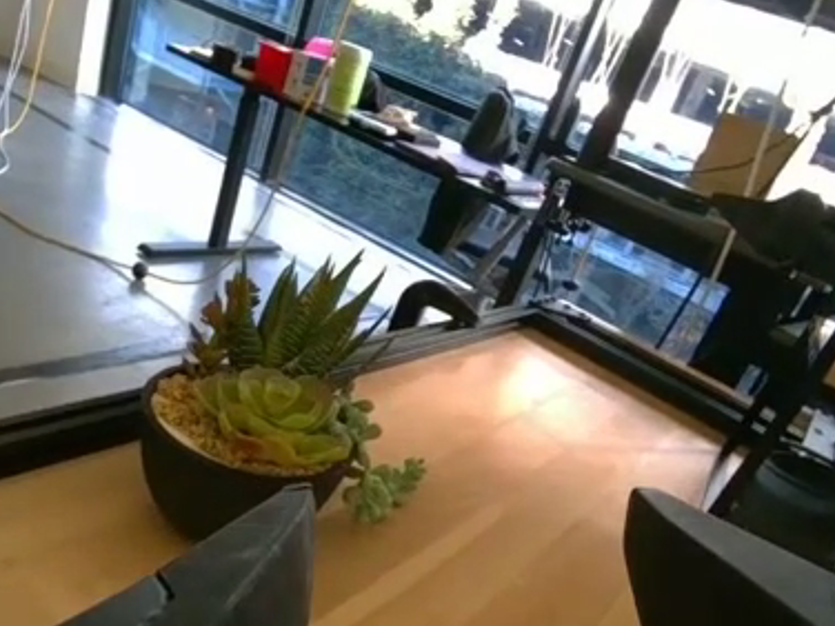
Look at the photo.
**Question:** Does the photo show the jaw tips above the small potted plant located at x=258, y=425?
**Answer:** no

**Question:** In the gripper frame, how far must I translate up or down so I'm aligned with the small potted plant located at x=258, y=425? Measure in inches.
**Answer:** 2.3 down

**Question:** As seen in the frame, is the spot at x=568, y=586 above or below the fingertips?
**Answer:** below

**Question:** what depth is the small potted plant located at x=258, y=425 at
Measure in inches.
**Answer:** 11.9

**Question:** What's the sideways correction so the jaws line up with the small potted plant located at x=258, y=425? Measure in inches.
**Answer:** 2.6 to the left

